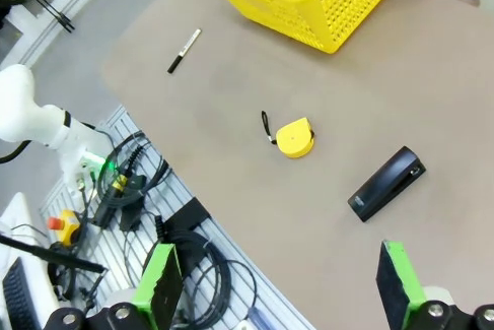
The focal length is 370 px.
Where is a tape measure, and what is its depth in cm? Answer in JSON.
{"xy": [295, 137], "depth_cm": 59.3}
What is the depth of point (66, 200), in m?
1.042
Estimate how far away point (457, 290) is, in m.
0.404
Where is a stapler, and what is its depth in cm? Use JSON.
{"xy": [403, 168], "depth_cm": 46.7}
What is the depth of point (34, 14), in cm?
336.6
